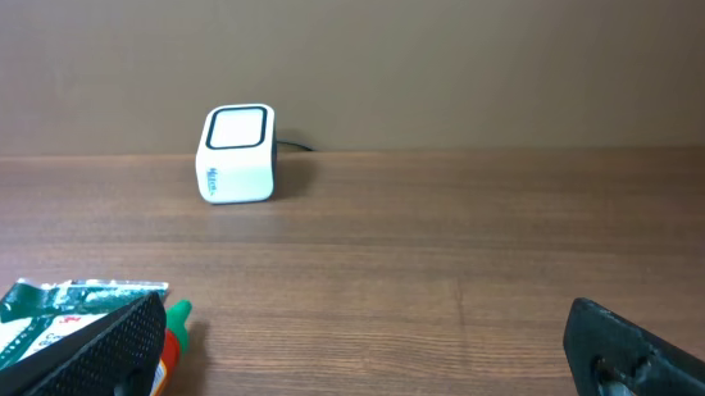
the bottle position wrt fingertips:
left 136 mm; down 166 mm; forward 145 mm
the long green packet lateral side:
left
